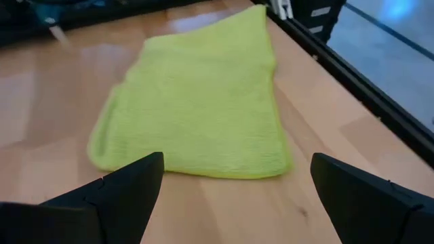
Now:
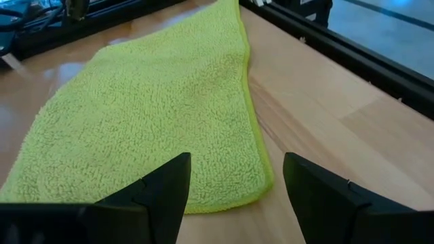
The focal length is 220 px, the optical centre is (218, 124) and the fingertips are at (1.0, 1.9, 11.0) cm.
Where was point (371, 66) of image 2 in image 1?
[364, 91]
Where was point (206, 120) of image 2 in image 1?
[243, 115]
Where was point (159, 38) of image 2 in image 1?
[200, 37]
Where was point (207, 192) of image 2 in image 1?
[245, 166]
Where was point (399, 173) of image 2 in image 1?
[372, 168]
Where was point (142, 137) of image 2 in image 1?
[198, 121]
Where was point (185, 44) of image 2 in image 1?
[222, 46]
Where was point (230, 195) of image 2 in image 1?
[261, 169]
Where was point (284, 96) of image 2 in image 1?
[299, 104]
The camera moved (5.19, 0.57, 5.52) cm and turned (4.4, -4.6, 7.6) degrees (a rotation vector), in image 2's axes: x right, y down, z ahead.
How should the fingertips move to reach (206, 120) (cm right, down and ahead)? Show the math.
Same point in image 1: (243, 115)
Lens distortion: small
With the camera's turn undone = (243, 115) rotated by (-4.4, 4.6, -7.6) degrees = (261, 127)
Disparity in x = 261 - 206 = 55 px
Pixels from centre = 261 - 218 = 43 px
Depth = (focal length * move right - pixels from centre * move ahead) / disparity = (220 * 5.19 - 43 * 5.52) / 55 = (1141.8 - 237.36) / 55 = 904.44 / 55 = 16.4 cm
Right of the camera = (x - centre x) * depth / focal length = (206 - 218) * 16.4 / 220 = -0.9 cm
Down from the camera = (y - centre y) * depth / focal length = (120 - 124) * 16.4 / 220 = -0.3 cm
From the fingertips = (right, down, depth) - fingertips = (-0.9, -0.3, 16.4) - (1.0, 1.9, 11.0) = (-1.9, -2.2, 5.4) cm
Would the fingertips close on that exact spot? no
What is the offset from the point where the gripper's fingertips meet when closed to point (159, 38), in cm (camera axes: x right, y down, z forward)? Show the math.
Same point in image 1: (200, 37)
Lens distortion: small
With the camera's turn undone = (200, 37) rotated by (-4.4, 4.6, -7.6) degrees = (208, 58)
Disparity in x = 208 - 159 = 49 px
Pixels from centre = 208 - 218 = -10 px
Depth = (focal length * move right - pixels from centre * move ahead) / disparity = (220 * 5.19 - (-10) * 5.52) / 49 = (1141.8 - (-55.2)) / 49 = 1197 / 49 = 24.4 cm
Right of the camera = (x - centre x) * depth / focal length = (159 - 218) * 24.4 / 220 = -6.5 cm
Down from the camera = (y - centre y) * depth / focal length = (38 - 124) * 24.4 / 220 = -9.5 cm
From the fingertips = (right, down, depth) - fingertips = (-6.5, -9.5, 24.4) - (1.0, 1.9, 11.0) = (-7.5, -11.4, 13.4) cm
Would the fingertips close on that exact spot? no
